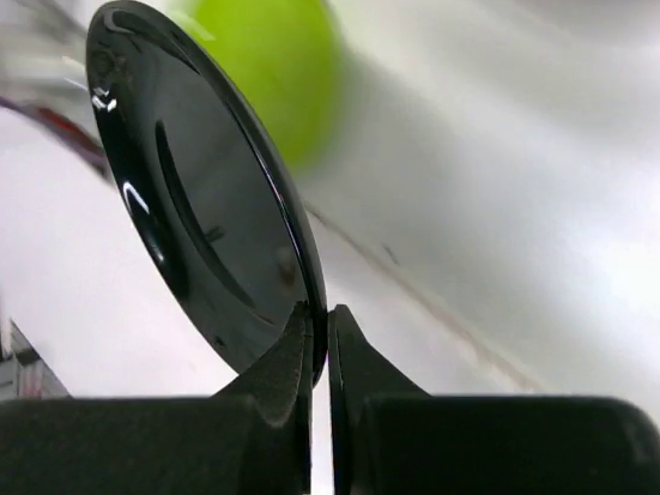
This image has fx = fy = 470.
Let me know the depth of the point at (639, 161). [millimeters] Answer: 224
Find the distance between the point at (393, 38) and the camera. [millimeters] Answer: 279
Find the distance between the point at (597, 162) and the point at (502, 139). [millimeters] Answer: 49
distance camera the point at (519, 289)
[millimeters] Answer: 273
